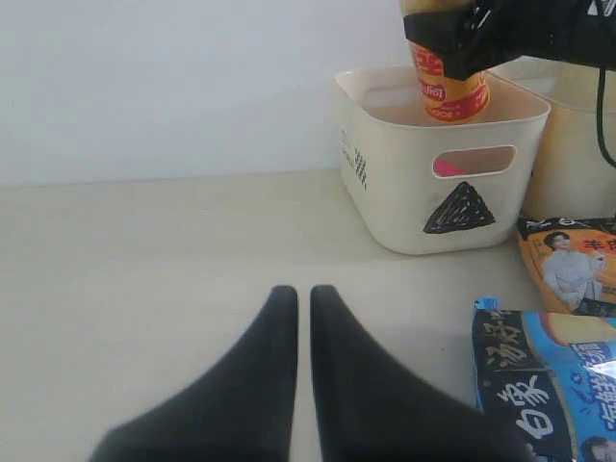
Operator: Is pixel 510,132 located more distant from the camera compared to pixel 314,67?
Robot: no
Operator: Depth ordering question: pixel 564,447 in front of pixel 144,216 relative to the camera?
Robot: yes
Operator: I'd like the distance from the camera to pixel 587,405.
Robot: roughly 26.5 cm
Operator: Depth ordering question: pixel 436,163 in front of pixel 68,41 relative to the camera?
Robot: yes
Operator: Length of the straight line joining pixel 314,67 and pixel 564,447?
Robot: roughly 47.4 cm
